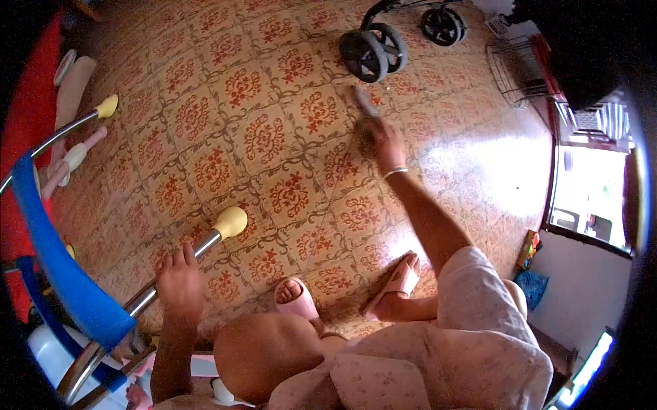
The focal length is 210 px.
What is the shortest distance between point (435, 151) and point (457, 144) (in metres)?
0.116

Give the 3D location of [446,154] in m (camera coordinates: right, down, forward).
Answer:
(0.406, -0.152, 0.573)

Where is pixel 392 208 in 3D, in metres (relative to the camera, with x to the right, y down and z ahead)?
(0.203, 0.020, 0.561)

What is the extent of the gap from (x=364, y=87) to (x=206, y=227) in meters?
0.543

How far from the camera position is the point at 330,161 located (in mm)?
506

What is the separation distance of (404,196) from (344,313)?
0.417m

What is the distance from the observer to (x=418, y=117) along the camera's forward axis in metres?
0.534

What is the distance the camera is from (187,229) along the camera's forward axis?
46.3cm

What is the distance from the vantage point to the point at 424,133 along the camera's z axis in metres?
0.544

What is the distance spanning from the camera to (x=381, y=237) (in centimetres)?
56.9

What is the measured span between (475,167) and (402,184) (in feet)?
1.480

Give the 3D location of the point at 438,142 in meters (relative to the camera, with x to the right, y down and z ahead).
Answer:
(0.370, -0.185, 0.560)

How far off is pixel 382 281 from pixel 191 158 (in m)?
0.637

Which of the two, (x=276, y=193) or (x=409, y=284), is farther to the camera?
(x=409, y=284)

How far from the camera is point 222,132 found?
448 mm

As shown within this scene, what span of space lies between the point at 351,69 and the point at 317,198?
35.3 cm

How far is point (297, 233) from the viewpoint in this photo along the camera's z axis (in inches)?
20.45

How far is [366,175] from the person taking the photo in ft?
1.736

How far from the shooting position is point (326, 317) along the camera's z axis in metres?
0.584
